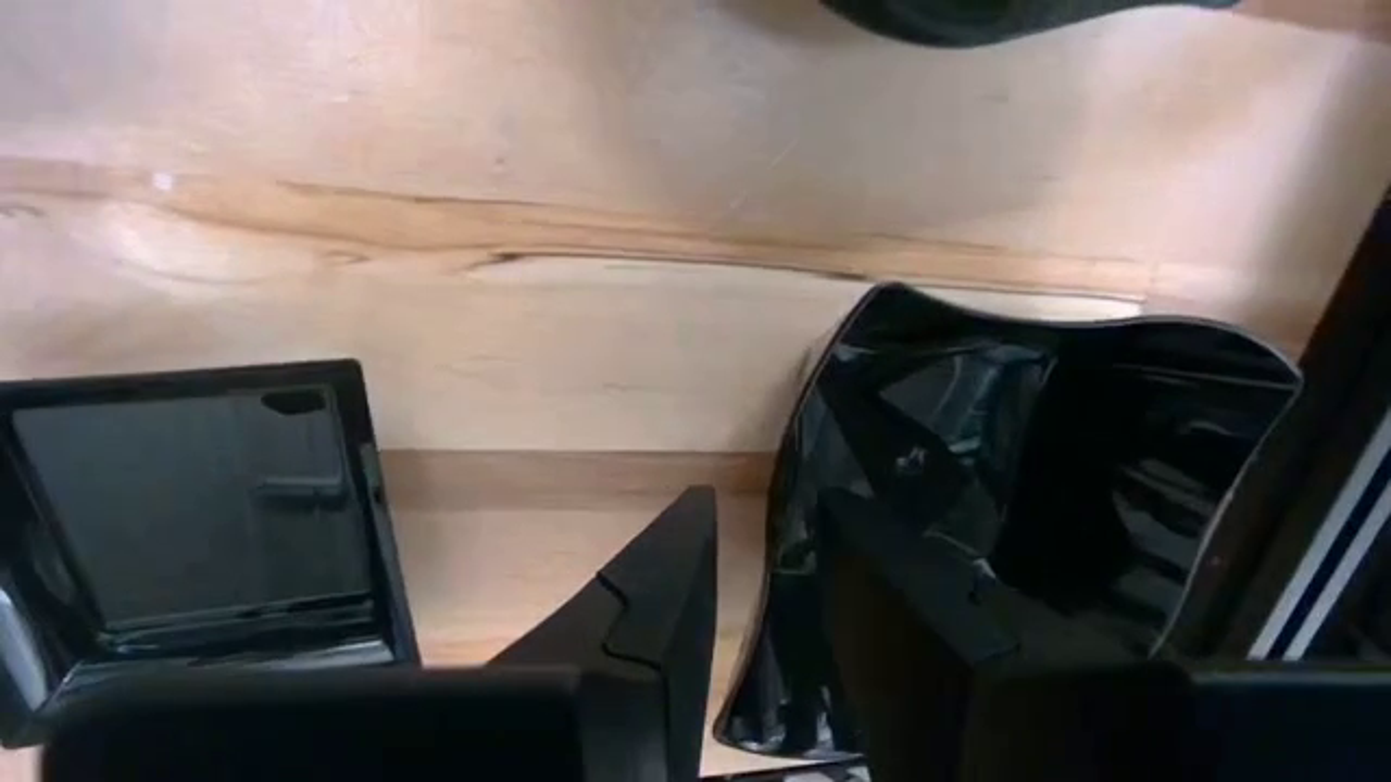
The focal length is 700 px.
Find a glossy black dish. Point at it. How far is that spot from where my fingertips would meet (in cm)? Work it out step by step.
Where the fingertips would meet: at (772, 512), depth ~ 10.9 cm
Glossy black dish: at (1039, 444), depth ~ 14.3 cm
Ahead = object depth - fingertip depth = 14.3 - 10.9 = 3.4 cm
Right of the fingertips ~ 5.8 cm
Down from the fingertips ~ -0.8 cm
Straight-line distance = sqrt(ahead**2 + right**2 + down**2) = sqrt(3.4**2 + 5.8**2 + (-0.8)**2) = 6.8 cm
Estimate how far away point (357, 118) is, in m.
0.098
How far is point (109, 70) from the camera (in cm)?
9.0
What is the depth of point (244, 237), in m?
0.101
